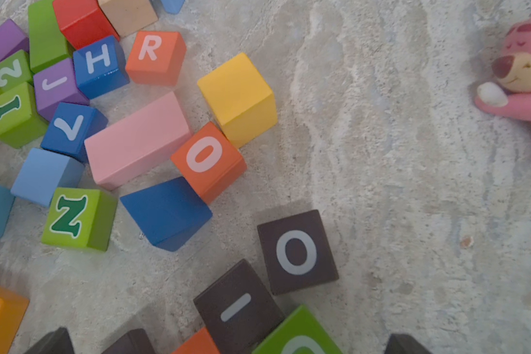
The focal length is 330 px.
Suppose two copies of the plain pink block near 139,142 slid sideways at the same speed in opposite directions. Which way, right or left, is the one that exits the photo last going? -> right
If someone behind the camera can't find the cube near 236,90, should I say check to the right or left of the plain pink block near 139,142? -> right
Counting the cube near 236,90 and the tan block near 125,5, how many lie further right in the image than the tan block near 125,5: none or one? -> one
